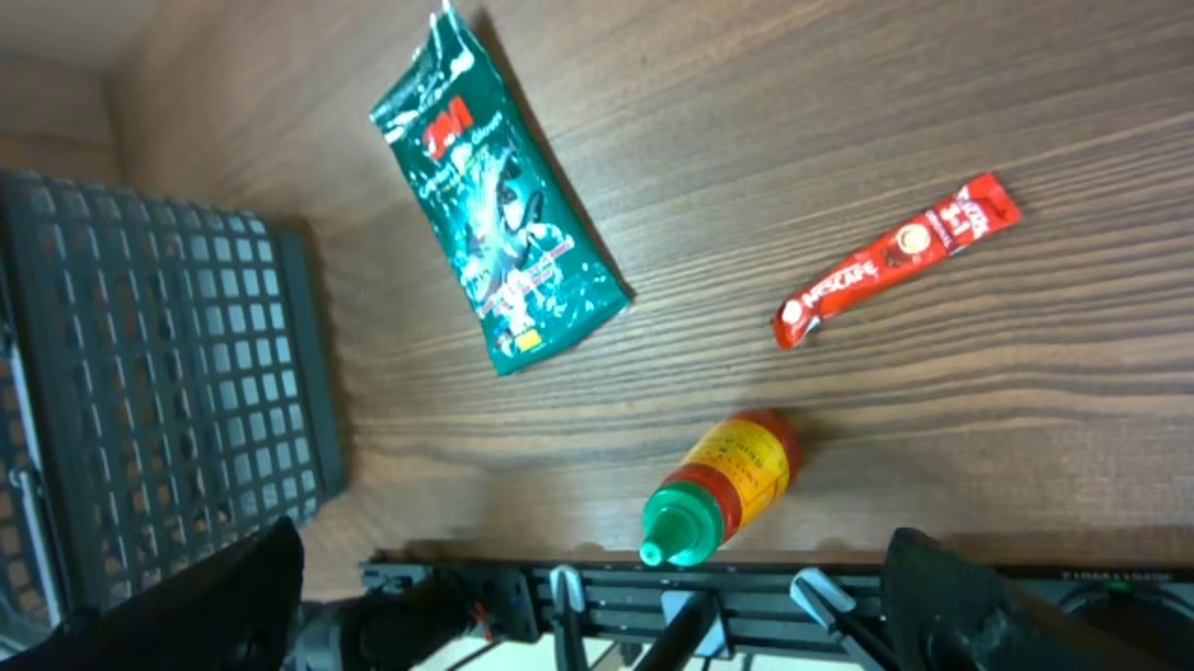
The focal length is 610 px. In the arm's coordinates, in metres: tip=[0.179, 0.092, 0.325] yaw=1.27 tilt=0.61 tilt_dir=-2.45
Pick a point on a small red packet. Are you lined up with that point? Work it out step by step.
Small red packet: pixel (972, 215)
Spot straight below the gripper: (862, 340)
Gap right in the picture ≈ 0.055 m
Gap up in the picture ≈ 0.077 m
Picture right, in the arm's axes = (cos(yaw), sin(yaw)) = (cos(1.27), sin(1.27)) = (0.296, 0.955)
Picture up, in the arm's axes = (-sin(yaw), cos(yaw)) = (-0.955, 0.296)
Move = gap right × picture right + gap up × picture up = 0.055 × (0.296, 0.955) + 0.077 × (-0.955, 0.296) = (-0.057, 0.075) m
Target = tip + move = (0.179, 0.092) + (-0.057, 0.075) = (0.122, 0.167) m
Distance to move = √((-0.057)² + 0.075²) = 0.094 m
Lined up (within 0.02 m)? 0.094 ≥ 0.02, so no
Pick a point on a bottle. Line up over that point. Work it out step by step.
Bottle: pixel (735, 474)
Spot straight below the gripper: (862, 340)
Gap right in the picture ≈ -0.047 m
Gap up in the picture ≈ -0.064 m
Picture right, in the arm's axes = (cos(yaw), sin(yaw)) = (cos(1.27), sin(1.27)) = (0.296, 0.955)
Picture up, in the arm's axes = (-sin(yaw), cos(yaw)) = (-0.955, 0.296)
Move = gap right × picture right + gap up × picture up = -0.047 × (0.296, 0.955) + (-0.064) × (-0.955, 0.296) = (0.047, -0.064) m
Target = tip + move = (0.179, 0.092) + (0.047, -0.064) = (0.226, 0.028) m
Distance to move = √(0.047² + (-0.064)²) = 0.079 m
Lined up already (within 0.02 m)? 0.079 ≥ 0.02, so no
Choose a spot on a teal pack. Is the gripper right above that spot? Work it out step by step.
Teal pack: pixel (536, 278)
Spot straight below the gripper: (862, 340)
Gap right in the picture ≈ -0.242 m
Gap up in the picture ≈ 0.036 m
Picture right, in the arm's axes = (cos(yaw), sin(yaw)) = (cos(1.27), sin(1.27)) = (0.296, 0.955)
Picture up, in the arm's axes = (-sin(yaw), cos(yaw)) = (-0.955, 0.296)
Move = gap right × picture right + gap up × picture up = -0.242 × (0.296, 0.955) + 0.036 × (-0.955, 0.296) = (-0.106, -0.220) m
Target = tip + move = (0.179, 0.092) + (-0.106, -0.220) = (0.073, -0.128) m
Distance to move = √((-0.106)² + (-0.220)²) = 0.244 m
Lined up (within 0.02 m)? 0.244 ≥ 0.02, so no
